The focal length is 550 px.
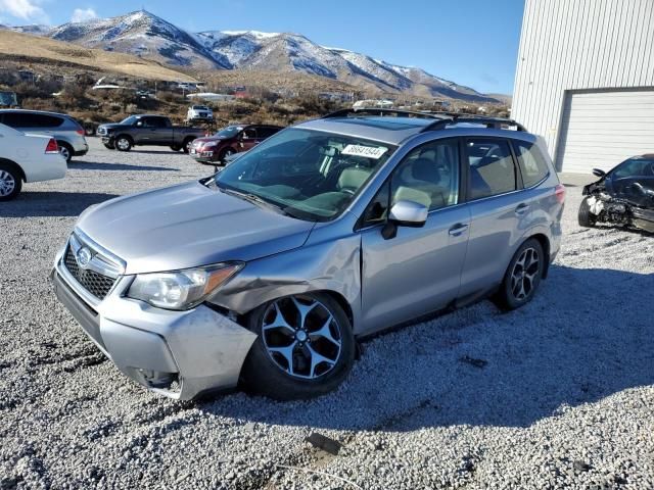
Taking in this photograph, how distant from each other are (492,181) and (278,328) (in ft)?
8.06

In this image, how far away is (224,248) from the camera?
10.0 feet

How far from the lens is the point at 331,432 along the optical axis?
3086 millimetres

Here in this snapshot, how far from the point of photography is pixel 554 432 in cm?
320

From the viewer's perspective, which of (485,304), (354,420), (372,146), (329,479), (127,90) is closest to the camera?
(329,479)

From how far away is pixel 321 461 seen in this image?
2826mm

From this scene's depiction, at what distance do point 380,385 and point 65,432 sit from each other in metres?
1.88

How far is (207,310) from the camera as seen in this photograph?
292cm

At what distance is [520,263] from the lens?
5.09 m

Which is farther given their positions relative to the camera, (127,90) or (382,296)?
(127,90)

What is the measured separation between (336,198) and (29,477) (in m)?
2.32

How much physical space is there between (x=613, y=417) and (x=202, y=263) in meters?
2.67

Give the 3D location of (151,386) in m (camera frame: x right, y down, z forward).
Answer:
(-0.97, 0.78, 3.04)

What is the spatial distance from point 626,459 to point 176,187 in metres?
3.60

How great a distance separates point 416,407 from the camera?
11.1ft

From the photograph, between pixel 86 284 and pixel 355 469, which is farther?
pixel 86 284

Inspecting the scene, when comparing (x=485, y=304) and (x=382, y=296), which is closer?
(x=382, y=296)

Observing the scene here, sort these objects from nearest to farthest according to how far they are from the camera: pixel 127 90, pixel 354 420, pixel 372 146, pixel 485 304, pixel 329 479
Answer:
1. pixel 329 479
2. pixel 354 420
3. pixel 372 146
4. pixel 485 304
5. pixel 127 90

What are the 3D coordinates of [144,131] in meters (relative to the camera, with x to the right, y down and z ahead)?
(-7.72, -4.82, 23.25)

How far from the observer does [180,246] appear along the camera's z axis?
3.08 meters

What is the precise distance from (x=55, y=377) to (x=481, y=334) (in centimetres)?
318

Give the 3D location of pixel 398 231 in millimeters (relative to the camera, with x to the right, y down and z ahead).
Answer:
(481, -93, 3725)

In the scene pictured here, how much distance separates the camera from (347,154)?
4.10 metres
